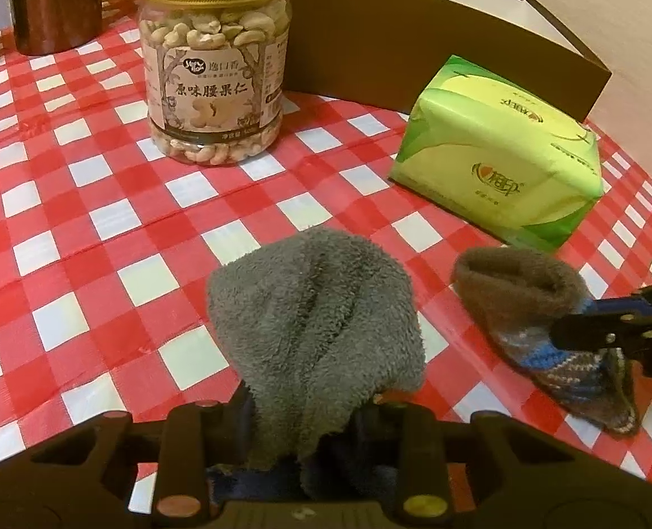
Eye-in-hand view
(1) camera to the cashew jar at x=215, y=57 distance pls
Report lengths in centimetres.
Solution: The cashew jar at x=215, y=57 lies at roughly 22 cm from the camera.
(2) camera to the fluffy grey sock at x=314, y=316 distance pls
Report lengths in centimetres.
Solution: The fluffy grey sock at x=314, y=316 lies at roughly 13 cm from the camera.
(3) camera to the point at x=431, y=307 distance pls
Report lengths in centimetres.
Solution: The point at x=431, y=307 lies at roughly 24 cm from the camera.
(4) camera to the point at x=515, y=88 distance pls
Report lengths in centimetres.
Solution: The point at x=515, y=88 lies at roughly 27 cm from the camera.
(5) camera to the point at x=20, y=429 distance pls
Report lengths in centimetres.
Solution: The point at x=20, y=429 lies at roughly 15 cm from the camera.
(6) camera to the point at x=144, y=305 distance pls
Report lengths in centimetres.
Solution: The point at x=144, y=305 lies at roughly 21 cm from the camera.
